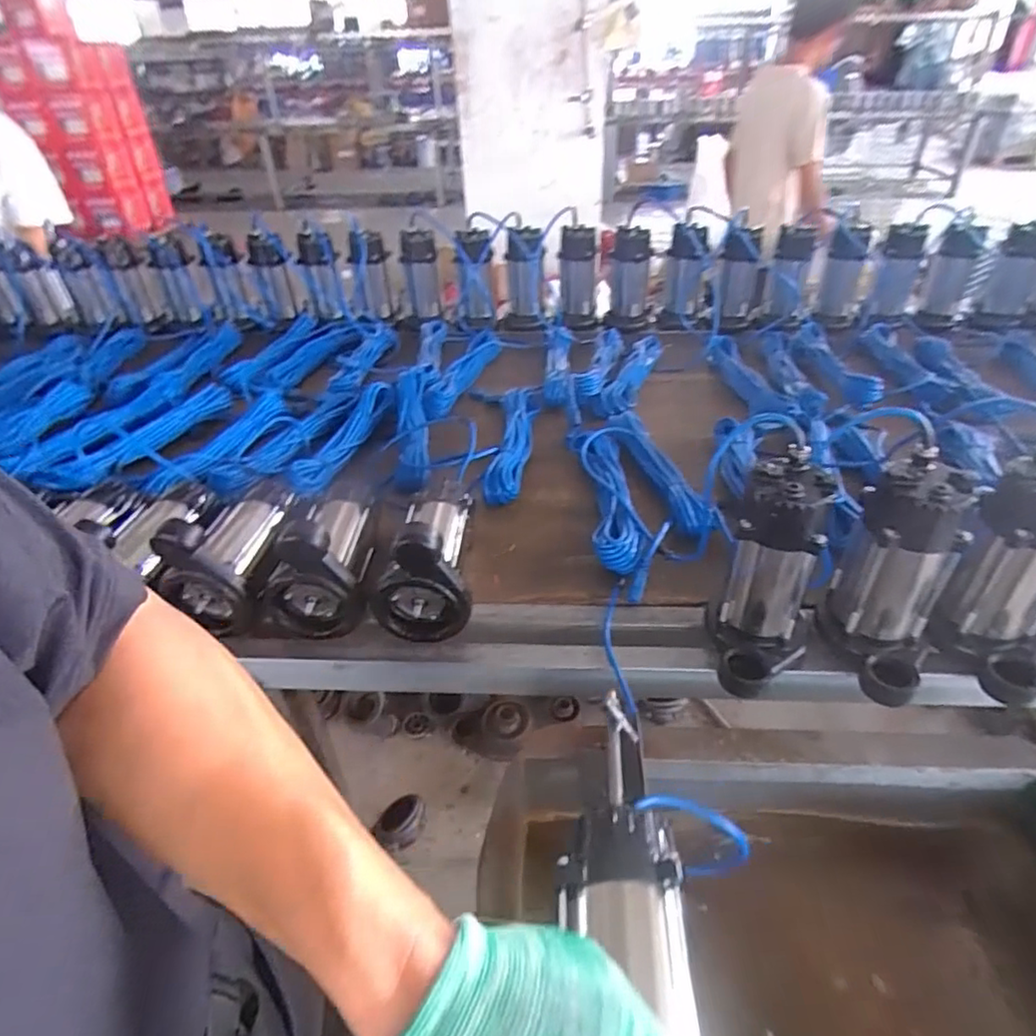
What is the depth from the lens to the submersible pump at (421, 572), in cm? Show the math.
Edges: (421, 492), (421, 643)
Real size across the line of sight ~ 20.1 cm
Size in pixels = 643 - 492 = 151 px
Focal length ~ 620 px
Distance = focal length * real size / size in pixels = 620 * 20.1 / 151 = 82.5 cm
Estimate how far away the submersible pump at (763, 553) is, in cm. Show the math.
Edges: (797, 441), (742, 697)
Real size across the line of sight ~ 29.0 cm
Size in pixels = sqrt((797 - 742)**2 + (697 - 441)**2) = 262 px
Distance = focal length * real size / size in pixels = 620 * 29.0 / 262 = 68.6 cm
